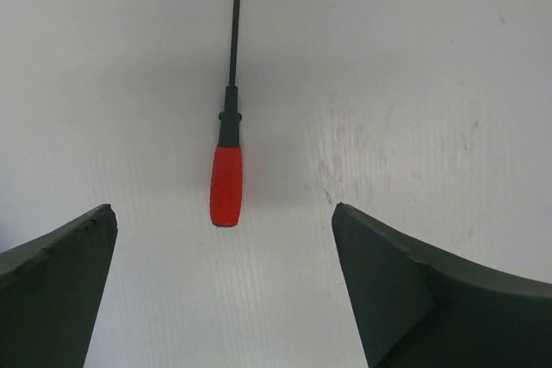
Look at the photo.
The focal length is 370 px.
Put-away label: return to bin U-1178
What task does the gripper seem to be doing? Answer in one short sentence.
It seems to be getting ready to pick up the screwdriver.
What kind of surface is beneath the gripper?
A scuffed, whitish flat surface
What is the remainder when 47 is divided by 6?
5
In the direction the fingers point, how far is the flat-lying screwdriver at (x=226, y=185) ahead of the jaws in millimeters? Leave out the unit.
73
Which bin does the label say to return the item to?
U-1178
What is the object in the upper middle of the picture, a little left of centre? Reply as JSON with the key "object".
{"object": "screwdriver"}
